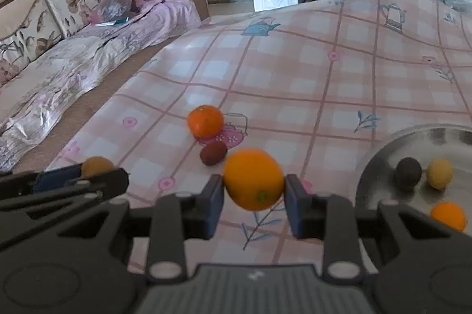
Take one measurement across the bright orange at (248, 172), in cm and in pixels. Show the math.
True size: about 3.1 cm
Opposite edges: (235, 151), (270, 206)
Size in pixels = sqrt((270 - 235)^2 + (206 - 151)^2) = 65 px
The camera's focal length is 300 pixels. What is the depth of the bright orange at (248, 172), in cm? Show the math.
Depth = focal length * true size / size in pixels = 300 * 3.1 / 65 = 14.3 cm
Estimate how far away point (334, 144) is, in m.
0.31
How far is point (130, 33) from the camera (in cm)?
132.7
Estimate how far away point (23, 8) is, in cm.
112.1
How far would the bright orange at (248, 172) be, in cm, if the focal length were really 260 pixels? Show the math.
Depth = focal length * true size / size in pixels = 260 * 3.1 / 65 = 12.4 cm
